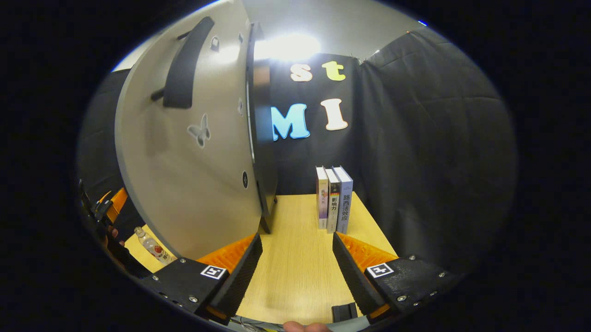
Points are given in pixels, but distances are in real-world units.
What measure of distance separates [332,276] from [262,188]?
1.240 ft

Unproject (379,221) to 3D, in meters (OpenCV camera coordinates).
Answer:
(0.567, 0.397, 0.828)

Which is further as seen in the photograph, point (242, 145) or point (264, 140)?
point (264, 140)

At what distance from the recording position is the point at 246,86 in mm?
328

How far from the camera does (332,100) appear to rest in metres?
1.002

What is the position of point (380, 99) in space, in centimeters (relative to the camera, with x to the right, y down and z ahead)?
(61.1, -58.0, 82.9)

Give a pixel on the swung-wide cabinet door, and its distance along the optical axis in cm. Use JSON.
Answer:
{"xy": [194, 152], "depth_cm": 14.0}

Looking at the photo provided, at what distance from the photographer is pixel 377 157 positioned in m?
0.881

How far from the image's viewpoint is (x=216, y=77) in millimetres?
168

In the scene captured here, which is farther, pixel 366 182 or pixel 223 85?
pixel 366 182

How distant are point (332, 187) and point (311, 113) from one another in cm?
76.9

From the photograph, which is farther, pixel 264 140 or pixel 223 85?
pixel 264 140

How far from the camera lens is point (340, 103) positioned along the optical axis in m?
1.002

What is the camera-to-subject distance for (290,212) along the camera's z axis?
660 millimetres

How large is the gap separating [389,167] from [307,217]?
0.621 m

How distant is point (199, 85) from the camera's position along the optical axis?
0.128 meters

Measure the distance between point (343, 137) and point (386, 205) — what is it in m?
0.612

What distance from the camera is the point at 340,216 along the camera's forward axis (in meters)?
0.461
